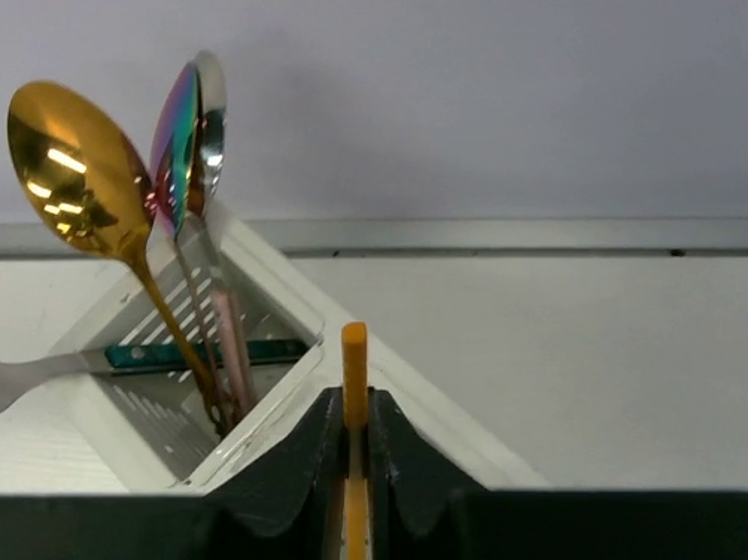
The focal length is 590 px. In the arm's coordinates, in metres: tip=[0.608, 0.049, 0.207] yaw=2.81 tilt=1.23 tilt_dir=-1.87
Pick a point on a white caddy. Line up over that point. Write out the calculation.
White caddy: at (277, 283)
Going straight down, the gripper lands at: (396, 483)
Offset right in the picture ≈ -0.038 m
Offset up in the picture ≈ 0.065 m
Picture right, in the arm's axes = (cos(yaw), sin(yaw)) = (cos(2.81), sin(2.81)) = (-0.946, 0.326)
Picture up, in the arm's axes = (-sin(yaw), cos(yaw)) = (-0.326, -0.946)
Move = offset right × picture right + offset up × picture up = -0.038 × (-0.946, 0.326) + 0.065 × (-0.326, -0.946) = (0.015, -0.074) m
Goal = tip + move = (0.608, 0.049) + (0.015, -0.074) = (0.623, -0.025) m
Distance to move = √(0.015² + (-0.074)²) = 0.076 m
Lined up before the move (within 0.02 m)? 0.076 ≥ 0.02, so no
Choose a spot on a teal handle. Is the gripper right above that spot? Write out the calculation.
Teal handle: at (151, 358)
Going straight down, the gripper lands at: (396, 483)
Offset right in the picture ≈ -0.099 m
Offset up in the picture ≈ 0.043 m
Picture right, in the arm's axes = (cos(yaw), sin(yaw)) = (cos(2.81), sin(2.81)) = (-0.946, 0.326)
Picture up, in the arm's axes = (-sin(yaw), cos(yaw)) = (-0.326, -0.946)
Move = offset right × picture right + offset up × picture up = -0.099 × (-0.946, 0.326) + 0.043 × (-0.326, -0.946) = (0.080, -0.073) m
Goal = tip + move = (0.608, 0.049) + (0.080, -0.073) = (0.688, -0.024) m
Distance to move = √(0.080² + (-0.073)²) = 0.108 m
Lined up (within 0.02 m)? 0.108 ≥ 0.02, so no
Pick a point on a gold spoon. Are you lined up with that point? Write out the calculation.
Gold spoon: at (78, 173)
Going straight down, the gripper lands at: (396, 483)
Offset right in the picture ≈ -0.104 m
Offset up in the picture ≈ 0.092 m
Picture right, in the arm's axes = (cos(yaw), sin(yaw)) = (cos(2.81), sin(2.81)) = (-0.946, 0.326)
Picture up, in the arm's axes = (-sin(yaw), cos(yaw)) = (-0.326, -0.946)
Move = offset right × picture right + offset up × picture up = -0.104 × (-0.946, 0.326) + 0.092 × (-0.326, -0.946) = (0.068, -0.121) m
Goal = tip + move = (0.608, 0.049) + (0.068, -0.121) = (0.676, -0.072) m
Distance to move = √(0.068² + (-0.121)²) = 0.139 m
Lined up (within 0.02 m)? 0.139 ≥ 0.02, so no
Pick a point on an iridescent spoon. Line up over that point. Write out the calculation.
Iridescent spoon: at (184, 130)
Going straight down, the gripper lands at: (396, 483)
Offset right in the picture ≈ -0.067 m
Offset up in the picture ≈ 0.111 m
Picture right, in the arm's axes = (cos(yaw), sin(yaw)) = (cos(2.81), sin(2.81)) = (-0.946, 0.326)
Picture up, in the arm's axes = (-sin(yaw), cos(yaw)) = (-0.326, -0.946)
Move = offset right × picture right + offset up × picture up = -0.067 × (-0.946, 0.326) + 0.111 × (-0.326, -0.946) = (0.027, -0.127) m
Goal = tip + move = (0.608, 0.049) + (0.027, -0.127) = (0.635, -0.078) m
Distance to move = √(0.027² + (-0.127)²) = 0.130 m
Lined up before the move (within 0.02 m)? 0.130 ≥ 0.02, so no
